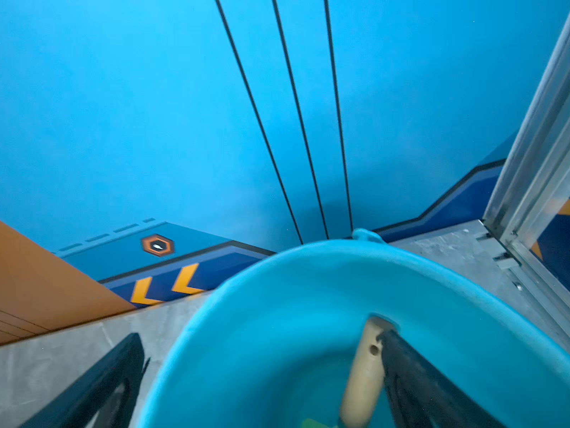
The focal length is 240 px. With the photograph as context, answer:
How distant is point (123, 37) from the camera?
0.534 ft

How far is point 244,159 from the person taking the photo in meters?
0.248

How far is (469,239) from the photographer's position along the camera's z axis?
1.082 feet

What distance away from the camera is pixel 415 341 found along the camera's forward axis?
185 millimetres

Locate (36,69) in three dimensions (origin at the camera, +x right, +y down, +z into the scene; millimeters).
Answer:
(-192, -104, 164)

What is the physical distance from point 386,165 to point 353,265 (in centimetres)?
15.6

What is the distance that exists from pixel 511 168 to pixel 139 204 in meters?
0.430

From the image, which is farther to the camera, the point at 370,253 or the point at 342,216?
the point at 342,216

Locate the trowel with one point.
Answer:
(364, 375)

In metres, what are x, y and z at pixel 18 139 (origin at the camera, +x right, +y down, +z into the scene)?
(-0.245, -0.063, 0.195)

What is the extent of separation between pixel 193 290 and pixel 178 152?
25.3cm

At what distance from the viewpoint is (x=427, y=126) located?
0.255 metres

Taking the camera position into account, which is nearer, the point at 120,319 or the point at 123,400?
the point at 123,400

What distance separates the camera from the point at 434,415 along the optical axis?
0.073 meters

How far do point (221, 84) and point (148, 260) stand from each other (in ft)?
0.857

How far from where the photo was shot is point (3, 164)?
8.16 inches

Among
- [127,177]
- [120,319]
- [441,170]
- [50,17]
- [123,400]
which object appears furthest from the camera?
[120,319]

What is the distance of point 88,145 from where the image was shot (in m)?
0.210
